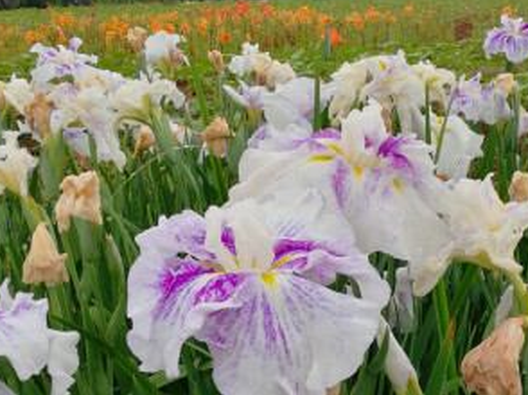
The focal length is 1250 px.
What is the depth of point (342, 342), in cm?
71.5
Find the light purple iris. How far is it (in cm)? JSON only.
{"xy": [255, 300], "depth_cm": 72.1}
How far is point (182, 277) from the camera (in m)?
0.756
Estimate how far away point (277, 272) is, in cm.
74.0
